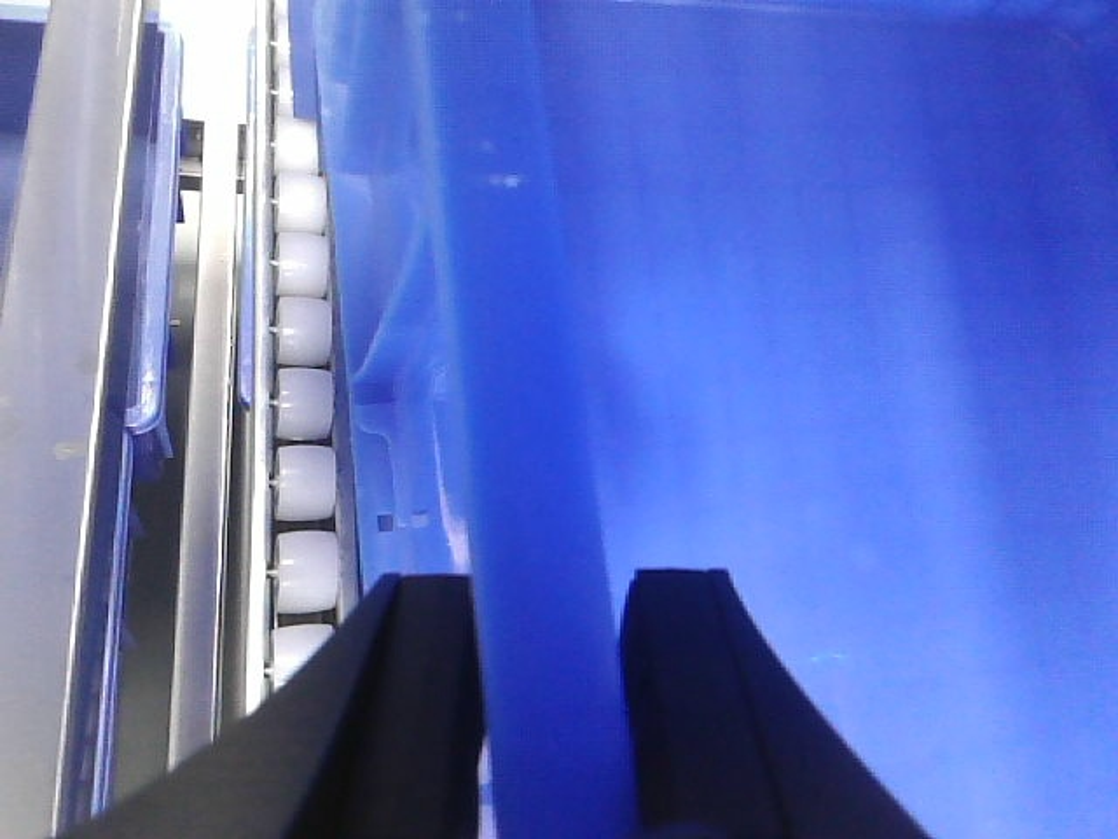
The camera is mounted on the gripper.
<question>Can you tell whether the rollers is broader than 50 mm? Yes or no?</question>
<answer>No</answer>
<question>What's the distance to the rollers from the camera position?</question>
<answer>346 mm</answer>
